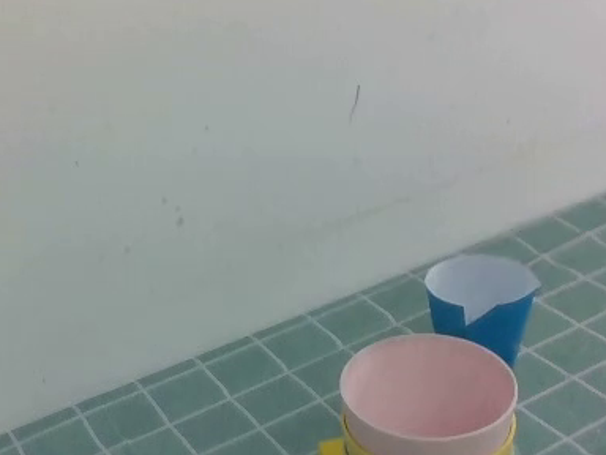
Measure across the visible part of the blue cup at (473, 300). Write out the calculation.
Actual size ≈ 5.4 cm
Edge pixels: (426, 285), (527, 317)
Size in the image = √((527 − 426)² + (317 − 285)²) = 106 px
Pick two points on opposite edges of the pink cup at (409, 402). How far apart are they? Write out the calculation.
Actual size ≈ 7.5 cm
Edge pixels: (343, 402), (515, 402)
Size in the image = 515 − 343 = 172 px
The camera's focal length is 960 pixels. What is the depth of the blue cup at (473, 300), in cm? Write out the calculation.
Depth = focal length × actual size / size in the image = 960 × 5.4 / 106 = 48.9 cm
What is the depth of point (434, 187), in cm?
76.9
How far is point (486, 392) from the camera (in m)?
0.451
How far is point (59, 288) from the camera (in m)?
0.651
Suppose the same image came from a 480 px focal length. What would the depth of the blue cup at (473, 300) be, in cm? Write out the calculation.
Depth = focal length × actual size / size in the image = 480 × 5.4 / 106 = 24.5 cm
